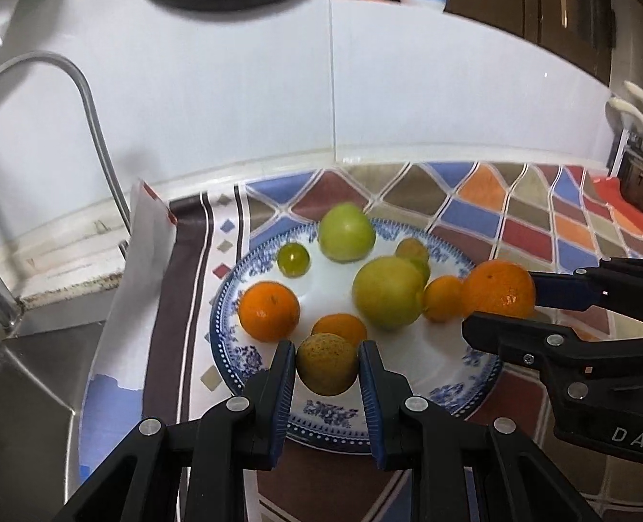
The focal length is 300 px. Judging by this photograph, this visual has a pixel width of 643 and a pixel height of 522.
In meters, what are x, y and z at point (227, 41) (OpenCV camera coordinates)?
(-0.095, -0.223, 0.226)

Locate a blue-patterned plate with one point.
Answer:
[253, 356]

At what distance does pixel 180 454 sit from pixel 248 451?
0.063 ft

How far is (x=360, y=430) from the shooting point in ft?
0.450

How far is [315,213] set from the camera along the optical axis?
33.0 cm

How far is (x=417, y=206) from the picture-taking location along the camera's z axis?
1.108ft

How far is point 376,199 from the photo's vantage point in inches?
13.51

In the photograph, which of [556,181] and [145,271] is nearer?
[145,271]

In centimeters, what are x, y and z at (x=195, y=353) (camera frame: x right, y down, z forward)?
(-9.2, 6.6, 19.4)

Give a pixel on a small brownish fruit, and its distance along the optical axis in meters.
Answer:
(413,249), 0.237 meters

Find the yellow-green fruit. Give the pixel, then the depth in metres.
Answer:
[388, 291], 0.177 metres

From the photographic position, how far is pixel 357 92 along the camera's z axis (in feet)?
0.964

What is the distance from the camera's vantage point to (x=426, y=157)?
350mm

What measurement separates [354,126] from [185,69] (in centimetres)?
20.2

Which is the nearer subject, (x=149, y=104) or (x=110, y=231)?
(x=149, y=104)

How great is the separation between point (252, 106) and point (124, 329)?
24.8 cm

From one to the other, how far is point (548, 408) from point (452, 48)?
389 millimetres

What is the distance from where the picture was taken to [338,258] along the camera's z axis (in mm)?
248

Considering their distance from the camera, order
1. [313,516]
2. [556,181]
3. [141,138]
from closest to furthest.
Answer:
[313,516] → [141,138] → [556,181]

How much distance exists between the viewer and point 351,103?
0.986 ft

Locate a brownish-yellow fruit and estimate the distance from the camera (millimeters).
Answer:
(327, 363), 106 millimeters
